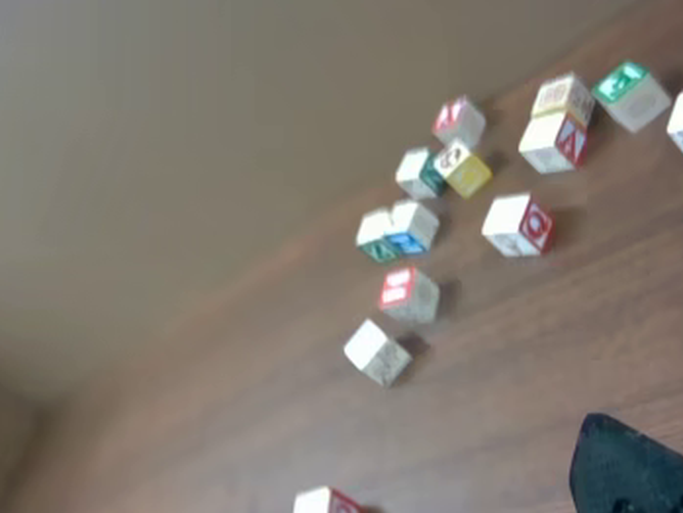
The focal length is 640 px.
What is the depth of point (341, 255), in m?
0.637
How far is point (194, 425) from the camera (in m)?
0.654
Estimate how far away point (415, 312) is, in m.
0.469
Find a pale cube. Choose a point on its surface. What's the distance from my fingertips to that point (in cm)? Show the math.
Where the fingertips would meet: pixel (266, 443), depth: about 9.5 cm
Pale cube: pixel (633, 96), depth: about 41.4 cm
Ahead = object depth - fingertip depth = 41.4 - 9.5 = 31.9 cm
Right of the fingertips: about 24.0 cm
Down from the fingertips: about -10.9 cm
Total distance = sqrt(ahead^2 + right^2 + down^2) = sqrt(31.9^2 + 24.0^2 + (-10.9)^2) = 41.4 cm
